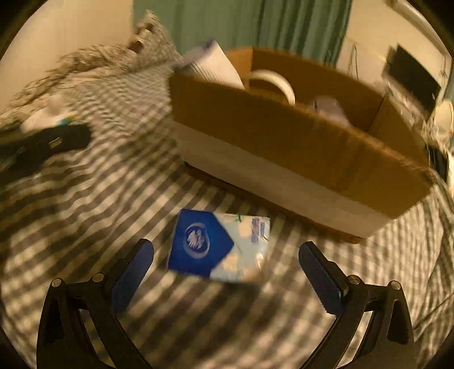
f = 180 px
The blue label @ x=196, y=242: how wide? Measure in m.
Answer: 0.019 m.
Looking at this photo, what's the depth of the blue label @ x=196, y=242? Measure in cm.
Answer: 11.9 cm.
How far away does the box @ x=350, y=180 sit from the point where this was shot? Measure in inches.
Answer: 3.5 in.
